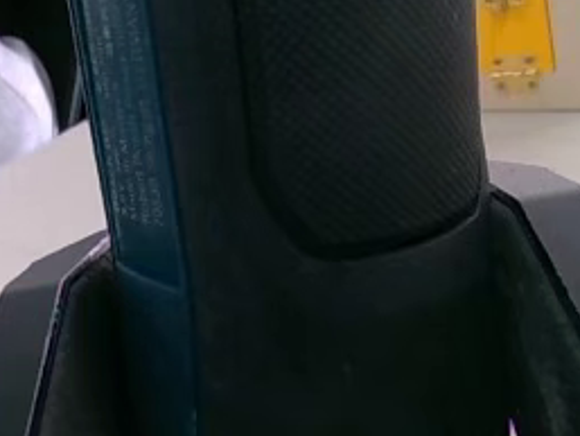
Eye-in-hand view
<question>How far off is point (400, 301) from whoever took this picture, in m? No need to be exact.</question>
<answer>0.07 m</answer>
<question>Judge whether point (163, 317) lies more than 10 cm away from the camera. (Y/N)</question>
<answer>N</answer>
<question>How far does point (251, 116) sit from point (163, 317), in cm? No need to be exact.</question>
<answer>2 cm</answer>
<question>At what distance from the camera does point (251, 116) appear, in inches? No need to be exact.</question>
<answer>3 in</answer>
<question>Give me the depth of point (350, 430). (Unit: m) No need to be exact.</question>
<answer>0.08 m</answer>
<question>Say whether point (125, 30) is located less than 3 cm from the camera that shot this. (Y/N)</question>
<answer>N</answer>
